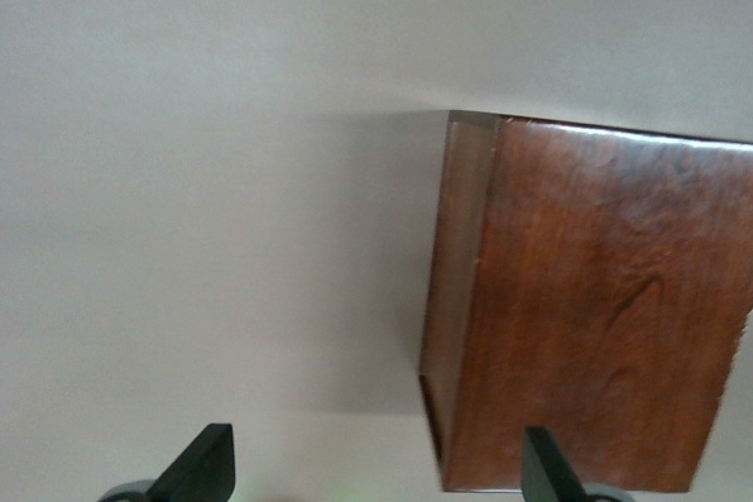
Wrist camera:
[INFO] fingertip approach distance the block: 9.6 in.
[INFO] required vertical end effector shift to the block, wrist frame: Up by 2.0 in.
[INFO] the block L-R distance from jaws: Right by 6.7 in.
